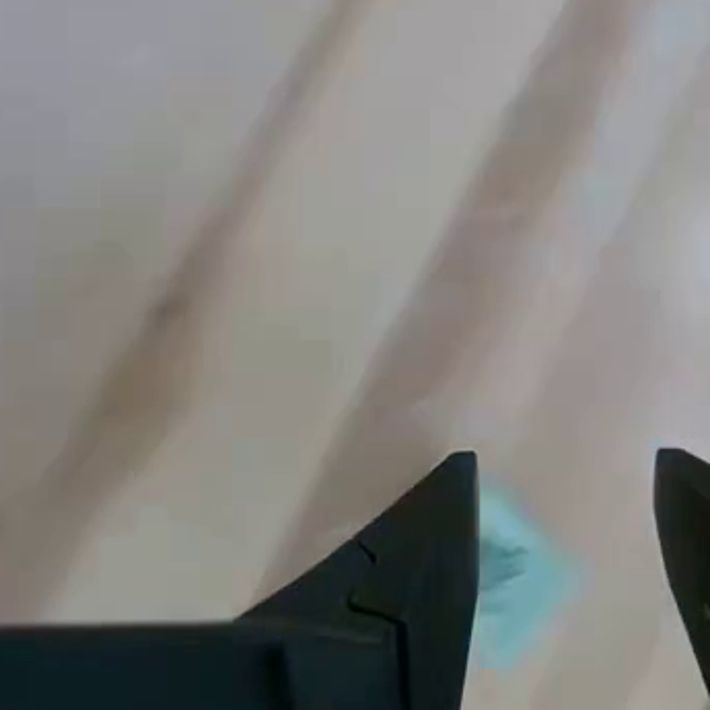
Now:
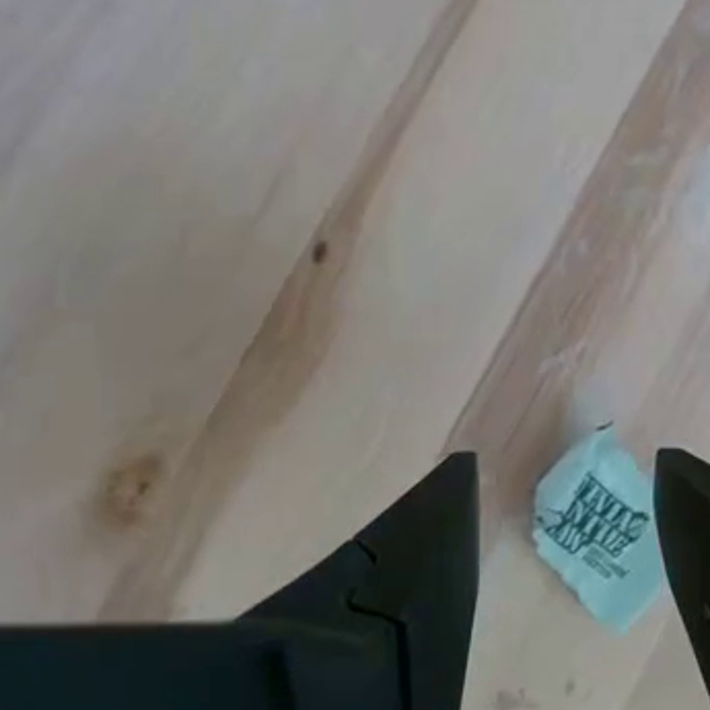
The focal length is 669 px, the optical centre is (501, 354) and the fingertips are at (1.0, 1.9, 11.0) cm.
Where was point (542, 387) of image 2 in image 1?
[409, 430]
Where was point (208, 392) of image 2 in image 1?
[44, 456]
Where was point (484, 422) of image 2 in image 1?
[346, 467]
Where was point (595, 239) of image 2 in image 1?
[454, 289]
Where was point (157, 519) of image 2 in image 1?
out of view
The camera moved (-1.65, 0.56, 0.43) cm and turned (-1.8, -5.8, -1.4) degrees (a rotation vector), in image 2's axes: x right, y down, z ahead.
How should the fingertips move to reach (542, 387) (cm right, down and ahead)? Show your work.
Same point in image 1: (409, 430)
Lens distortion: small
Corrected for the turn = (409, 430) rotated by (1.8, 5.8, 1.4) degrees = (476, 407)
Shift in x = 476 − 542 = -66 px
Pixels from centre = 476 − 501 = -25 px
Depth = (focal length × move right − pixels from centre × move ahead) ÷ shift = (669 × (-1.65) − (-25) × 0.43) ÷ (-66) = (-1103.85 − (-10.75)) ÷ (-66) = -1093.1 ÷ (-66) = 16.6 cm
Right of the camera = (x − centre x) × depth ÷ focal length = (542 − 501) × 16.6 ÷ 669 = 1.0 cm
Down from the camera = (y − centre y) × depth ÷ focal length = (387 − 354) × 16.6 ÷ 669 = 0.8 cm
From the fingertips = (right, down, depth) − fingertips = (1.0, 0.8, 16.6) − (1.0, 1.9, 11.0) = (0.0, -1.1, 5.6) cm
Would the fingertips close on that exact spot? no
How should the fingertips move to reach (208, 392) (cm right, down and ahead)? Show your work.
Same point in image 1: (44, 456)
Lens distortion: small
Corrected for the turn = (44, 456) rotated by (1.8, 5.8, 1.4) degrees = (137, 419)
Shift in x = 137 − 208 = -71 px
Pixels from centre = 137 − 501 = -364 px
Depth = (focal length × move right − pixels from centre × move ahead) ÷ shift = (669 × (-1.65) − (-364) × 0.43) ÷ (-71) = (-1103.85 − (-156.52)) ÷ (-71) = -947.33 ÷ (-71) = 13.3 cm
Right of the camera = (x − centre x) × depth ÷ focal length = (208 − 501) × 13.3 ÷ 669 = -5.8 cm
Down from the camera = (y − centre y) × depth ÷ focal length = (392 − 354) × 13.3 ÷ 669 = 0.8 cm
From the fingertips = (right, down, depth) − fingertips = (-5.8, 0.8, 13.3) − (1.0, 1.9, 11.0) = (-6.8, -1.1, 2.3) cm
Would the fingertips close on that exact spot? no
